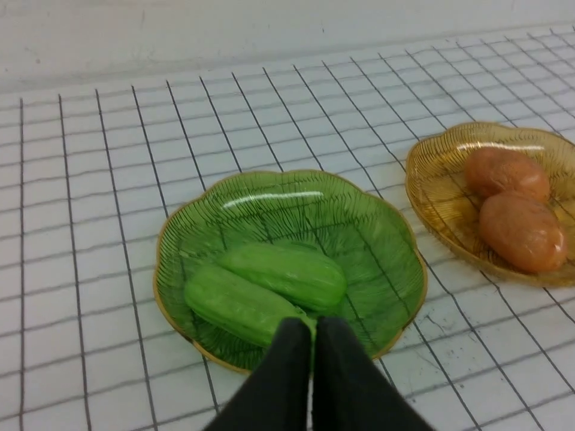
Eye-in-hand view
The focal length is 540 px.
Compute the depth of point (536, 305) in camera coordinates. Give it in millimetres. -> 514mm
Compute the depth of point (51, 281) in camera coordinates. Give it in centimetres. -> 51.8cm
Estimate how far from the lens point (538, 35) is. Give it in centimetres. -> 93.6cm
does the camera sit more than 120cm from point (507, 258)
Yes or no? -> no
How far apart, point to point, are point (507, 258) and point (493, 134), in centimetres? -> 19.4cm
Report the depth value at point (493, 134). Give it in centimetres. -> 65.5cm
